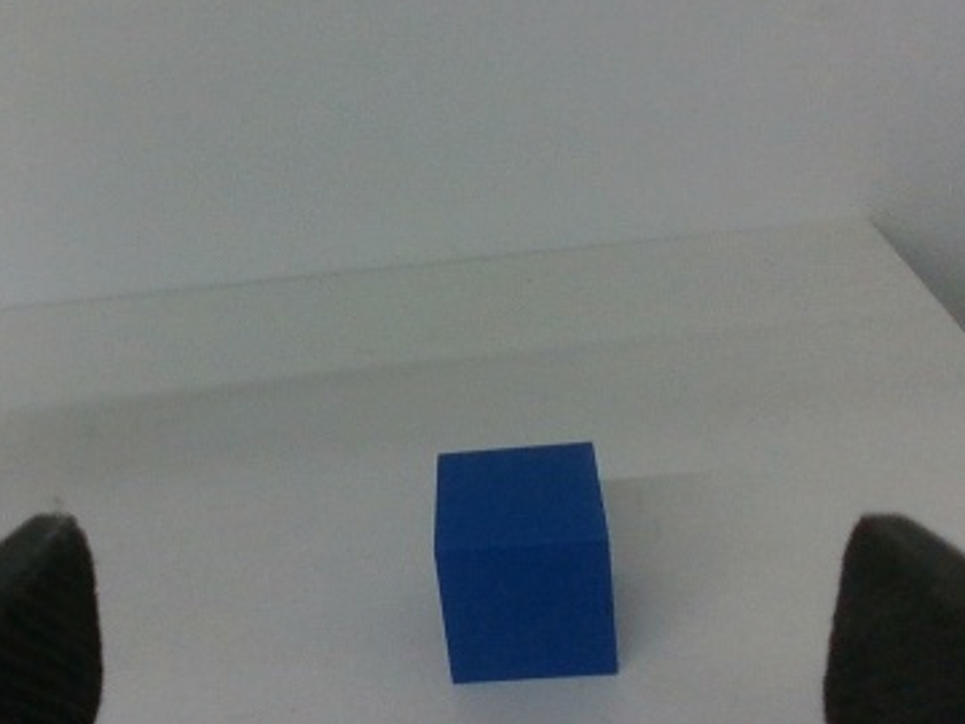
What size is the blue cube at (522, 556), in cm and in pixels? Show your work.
Actual size ~ 6.7 cm
Edges: (515, 450), (531, 677)
Size in pixels = sqrt((531 - 515)**2 + (677 - 450)**2) = 228 px
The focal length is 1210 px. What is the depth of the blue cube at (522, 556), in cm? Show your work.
Distance from the camera = focal length * actual size / size in pixels = 1210 * 6.7 / 228 = 35.6 cm
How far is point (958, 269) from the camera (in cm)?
66.8
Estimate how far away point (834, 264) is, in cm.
60.3
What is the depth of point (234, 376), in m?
0.570
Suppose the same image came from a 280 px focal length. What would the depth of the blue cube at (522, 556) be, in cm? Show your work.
Distance from the camera = focal length * actual size / size in pixels = 280 * 6.7 / 228 = 8.2 cm
